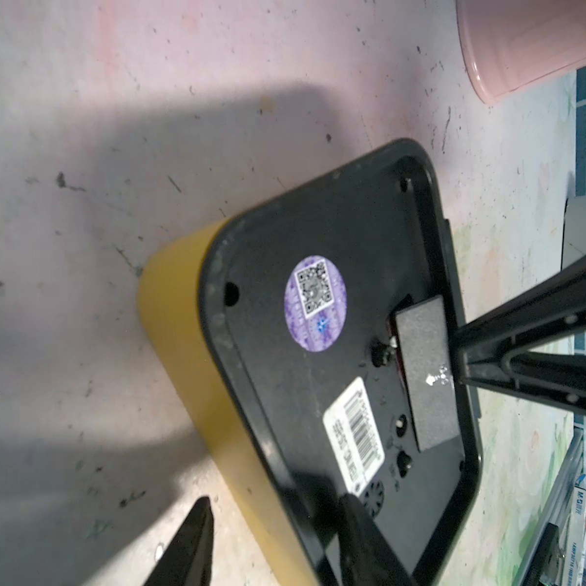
With a depth crop keeping only points farther than some threshold, which of the pink cup or the partly raised grey lid could be kept while the other is removed?
Answer: the pink cup
If a tool must reach the partly raised grey lid from the side facing the pink cup, is that right or left, from the camera's view?
Answer: right
A laser rangefinder at the camera fires one pulse that strikes both the partly raised grey lid and the pink cup. Does the reflection off the partly raised grey lid come back later?
Answer: no
Rejecting the object shown higher in the frame, which of the partly raised grey lid or the pink cup would be chosen?
Answer: the partly raised grey lid
If a laser pointer held at the pink cup put its dot on the partly raised grey lid, in which direction across the image was it shining, right or left?
Answer: left
